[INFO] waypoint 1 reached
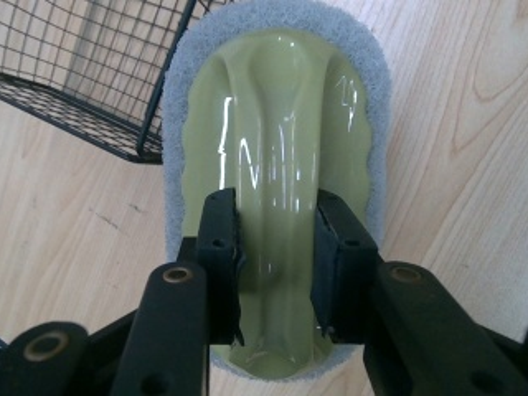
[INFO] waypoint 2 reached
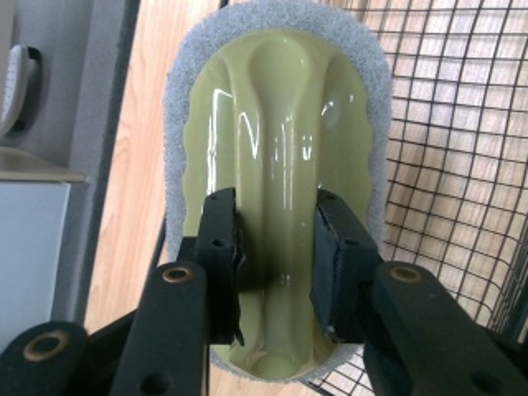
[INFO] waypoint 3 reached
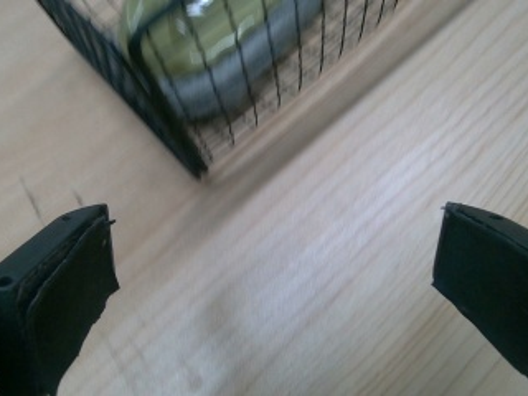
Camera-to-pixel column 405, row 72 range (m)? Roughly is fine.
It's roughly 0.18 m from the lens.
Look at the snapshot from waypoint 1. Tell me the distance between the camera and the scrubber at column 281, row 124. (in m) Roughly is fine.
That's 0.09 m.
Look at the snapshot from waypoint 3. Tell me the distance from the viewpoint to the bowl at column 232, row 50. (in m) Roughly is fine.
It's 0.16 m away.
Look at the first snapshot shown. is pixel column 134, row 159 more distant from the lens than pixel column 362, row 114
Yes.
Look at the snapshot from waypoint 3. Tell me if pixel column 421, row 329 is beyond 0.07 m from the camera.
Yes.
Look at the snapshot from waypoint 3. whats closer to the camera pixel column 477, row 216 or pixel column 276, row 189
Pretty sure it's pixel column 477, row 216.
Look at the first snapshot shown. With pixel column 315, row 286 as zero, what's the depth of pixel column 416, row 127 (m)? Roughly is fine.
Pixel column 416, row 127 is farther by 0.11 m.
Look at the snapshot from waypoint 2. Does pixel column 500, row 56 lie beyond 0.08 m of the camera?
Yes.
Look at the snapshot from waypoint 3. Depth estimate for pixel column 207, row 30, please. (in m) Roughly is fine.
Estimated at 0.16 m.
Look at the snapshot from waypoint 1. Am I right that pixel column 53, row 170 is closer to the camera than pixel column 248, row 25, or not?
No.
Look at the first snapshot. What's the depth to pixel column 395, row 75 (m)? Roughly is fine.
Approximately 0.20 m.
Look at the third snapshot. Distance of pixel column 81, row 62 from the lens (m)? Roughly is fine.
It's 0.22 m away.
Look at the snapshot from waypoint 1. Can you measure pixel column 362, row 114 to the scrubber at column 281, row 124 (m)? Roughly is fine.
approx 0.03 m
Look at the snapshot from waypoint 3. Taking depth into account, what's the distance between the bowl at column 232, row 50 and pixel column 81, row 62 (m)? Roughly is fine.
Around 0.12 m.
